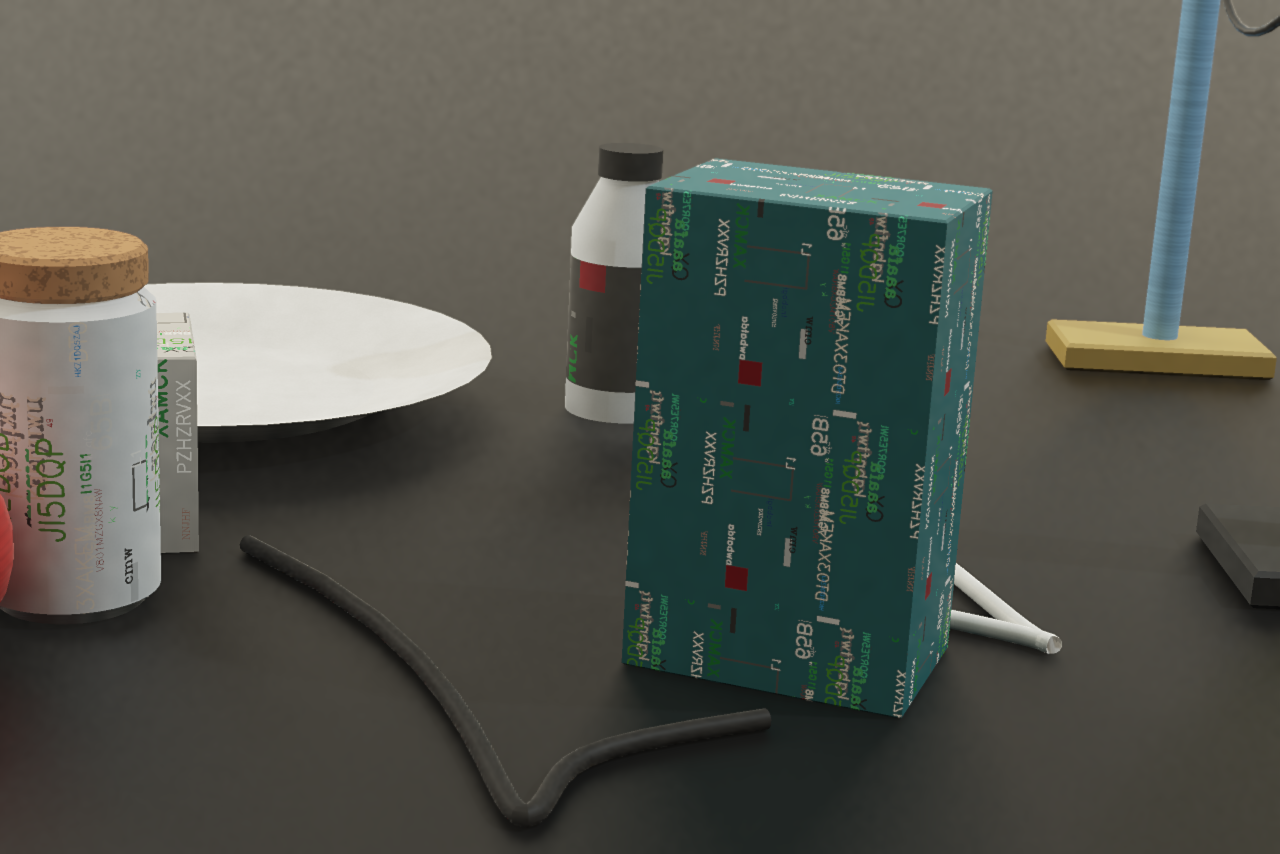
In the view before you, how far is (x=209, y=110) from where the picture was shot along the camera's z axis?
73.14 inches

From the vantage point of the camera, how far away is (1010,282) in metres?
1.33

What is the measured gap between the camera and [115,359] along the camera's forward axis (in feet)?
2.28

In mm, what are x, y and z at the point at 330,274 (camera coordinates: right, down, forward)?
(-186, -91, 1254)

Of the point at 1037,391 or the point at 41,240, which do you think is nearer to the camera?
the point at 41,240

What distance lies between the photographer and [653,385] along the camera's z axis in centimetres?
67.7

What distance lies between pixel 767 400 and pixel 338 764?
6.88 inches

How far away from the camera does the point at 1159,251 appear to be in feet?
3.69

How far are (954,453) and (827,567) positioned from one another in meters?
0.06

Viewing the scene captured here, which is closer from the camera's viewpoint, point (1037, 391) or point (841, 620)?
point (841, 620)

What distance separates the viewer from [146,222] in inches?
54.12

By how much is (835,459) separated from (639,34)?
6.744 ft

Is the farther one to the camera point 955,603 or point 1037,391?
point 1037,391

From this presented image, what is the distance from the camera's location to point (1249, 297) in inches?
51.98

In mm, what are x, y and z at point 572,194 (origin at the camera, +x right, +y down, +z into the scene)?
(-50, -172, 1549)

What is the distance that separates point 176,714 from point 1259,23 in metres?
2.92

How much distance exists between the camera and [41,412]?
68.9 centimetres
